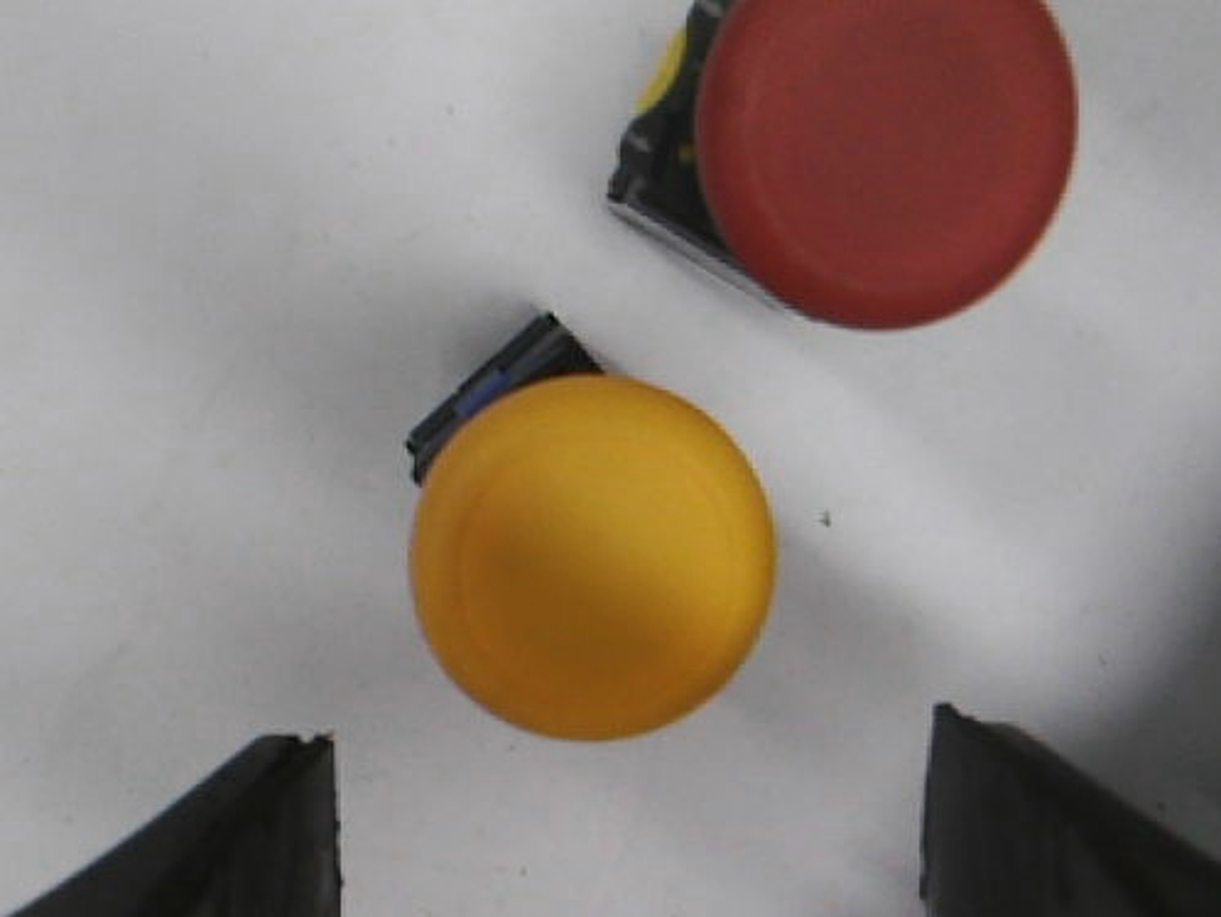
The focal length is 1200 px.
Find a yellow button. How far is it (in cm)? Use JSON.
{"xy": [594, 557], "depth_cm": 12.4}
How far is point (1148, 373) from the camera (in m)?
0.206
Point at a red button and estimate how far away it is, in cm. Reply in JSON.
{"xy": [883, 150], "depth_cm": 11.9}
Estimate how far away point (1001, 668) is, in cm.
21.4
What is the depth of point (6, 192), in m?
0.181
